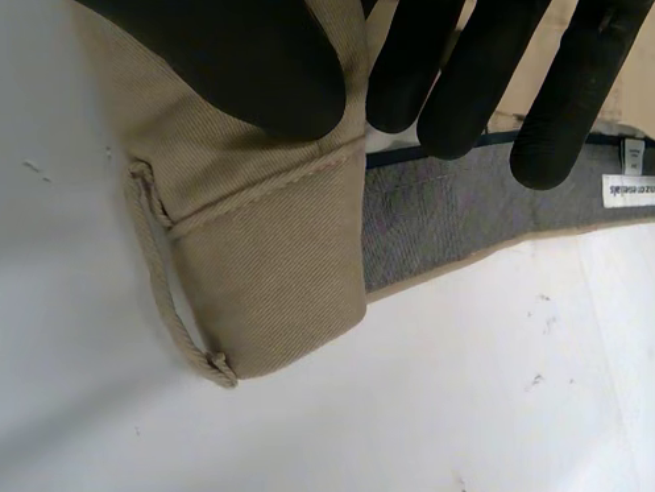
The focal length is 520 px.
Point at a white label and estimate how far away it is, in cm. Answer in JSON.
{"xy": [633, 147], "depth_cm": 29.3}
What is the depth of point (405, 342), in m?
0.182
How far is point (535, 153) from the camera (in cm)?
12.1
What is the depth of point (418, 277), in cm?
18.8
